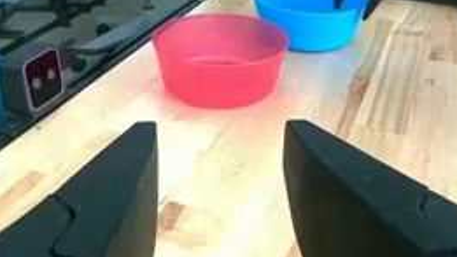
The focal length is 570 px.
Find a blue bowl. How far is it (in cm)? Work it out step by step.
Location: (307, 18)
Opposite edges: (260, 14), (361, 14)
Size in pixels = 361 - 260 = 101 px
Real size ≈ 10.0 cm
Depth = focal length * real size / size in pixels = 570 * 10.0 / 101 = 56.4 cm
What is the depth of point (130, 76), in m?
0.530
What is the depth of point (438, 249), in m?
0.061
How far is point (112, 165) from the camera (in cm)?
8.4
